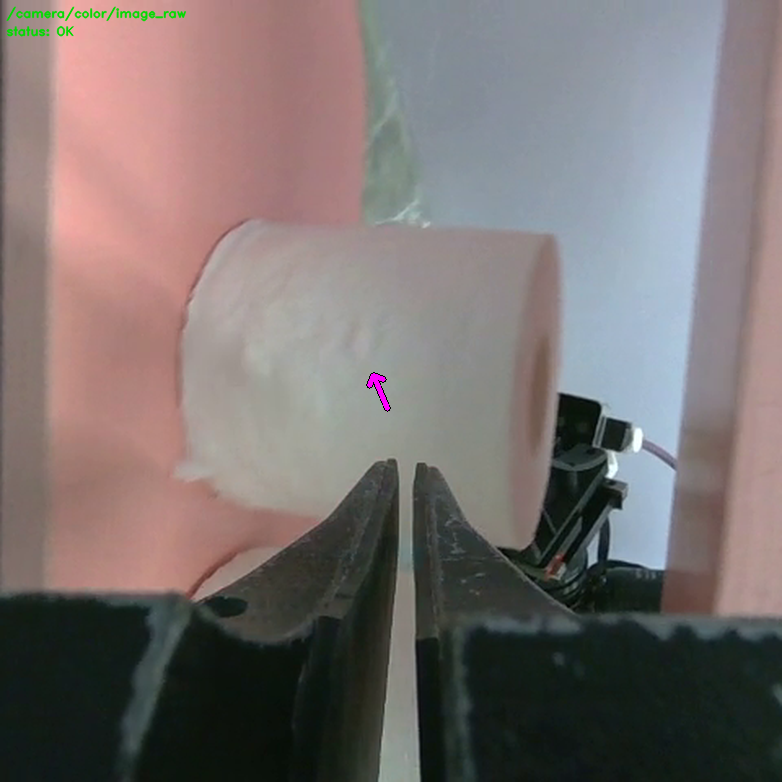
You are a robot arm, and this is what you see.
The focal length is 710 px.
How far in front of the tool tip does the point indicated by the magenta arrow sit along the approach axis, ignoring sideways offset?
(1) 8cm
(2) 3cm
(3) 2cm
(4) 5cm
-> 4
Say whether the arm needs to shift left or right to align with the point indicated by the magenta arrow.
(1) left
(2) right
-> 1
